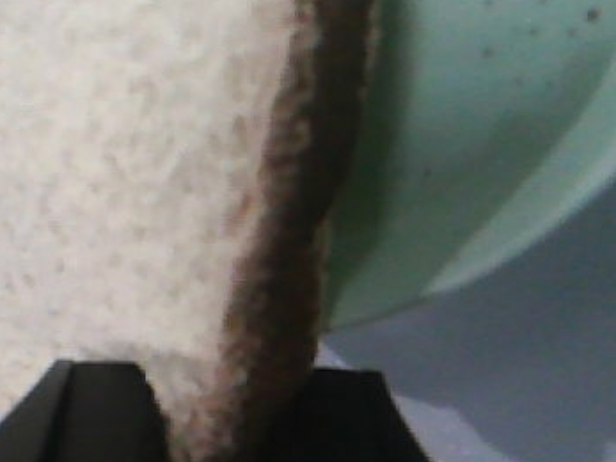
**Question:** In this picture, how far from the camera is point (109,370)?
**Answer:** 10.7 centimetres

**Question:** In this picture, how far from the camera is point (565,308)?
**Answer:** 12.2 centimetres

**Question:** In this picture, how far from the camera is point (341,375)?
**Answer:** 10.7 centimetres

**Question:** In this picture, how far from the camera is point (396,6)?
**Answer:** 11.5 centimetres

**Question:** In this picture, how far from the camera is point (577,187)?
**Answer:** 11.2 centimetres

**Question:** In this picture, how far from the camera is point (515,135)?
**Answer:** 11.3 centimetres

